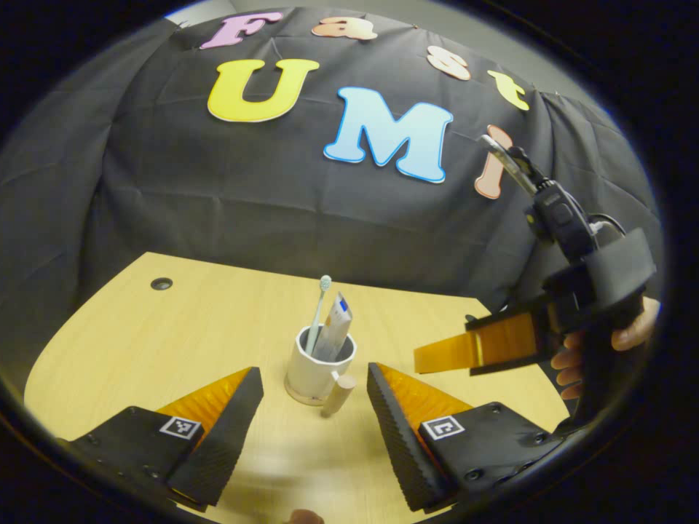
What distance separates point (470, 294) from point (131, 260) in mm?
1509

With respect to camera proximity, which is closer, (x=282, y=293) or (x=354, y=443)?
(x=354, y=443)

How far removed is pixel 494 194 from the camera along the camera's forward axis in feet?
2.560

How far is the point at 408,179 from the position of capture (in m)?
0.749

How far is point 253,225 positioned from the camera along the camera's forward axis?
2.374ft

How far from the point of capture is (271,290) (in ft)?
2.003

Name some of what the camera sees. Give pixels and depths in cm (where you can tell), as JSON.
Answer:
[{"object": "slim toothbrush", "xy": [319, 306]}, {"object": "pale wood-grain desk", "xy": [201, 327], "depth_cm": 39.1}, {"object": "white cylindrical cup", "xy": [312, 372], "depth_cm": 28.3}]

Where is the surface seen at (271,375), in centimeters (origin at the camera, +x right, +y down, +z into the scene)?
(-12.9, 22.4, 34.4)

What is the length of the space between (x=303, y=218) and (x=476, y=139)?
0.782 meters

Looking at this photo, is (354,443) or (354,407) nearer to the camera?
(354,443)

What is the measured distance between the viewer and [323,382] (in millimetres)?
292

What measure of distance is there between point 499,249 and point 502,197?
0.875 feet

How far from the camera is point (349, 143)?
2.200 feet

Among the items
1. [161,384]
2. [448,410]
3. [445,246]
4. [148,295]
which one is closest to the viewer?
[448,410]

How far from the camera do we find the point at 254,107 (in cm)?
56.0

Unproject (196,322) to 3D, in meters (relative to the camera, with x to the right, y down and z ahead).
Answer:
(-0.318, 0.145, 0.399)

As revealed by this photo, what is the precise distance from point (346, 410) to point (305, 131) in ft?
2.737

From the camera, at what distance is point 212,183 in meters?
0.634
